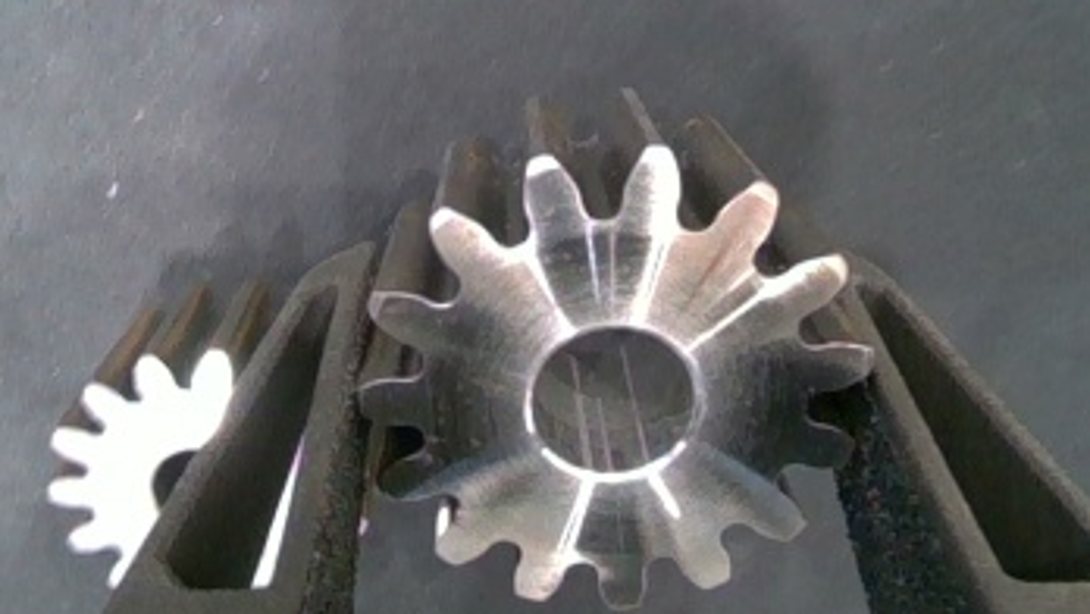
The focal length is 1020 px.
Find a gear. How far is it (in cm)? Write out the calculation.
Location: (615, 386)
Opposite edges: (400, 493), (834, 256)
Apparent size = √((834 − 400)² + (493 − 256)²) = 494 px
Actual size ≈ 4.8 cm
Depth = focal length × actual size ÷ apparent size = 1020 × 4.8 ÷ 494 = 9.9 cm
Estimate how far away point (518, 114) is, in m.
0.139
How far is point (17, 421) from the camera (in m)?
0.157
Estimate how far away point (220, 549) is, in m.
0.083
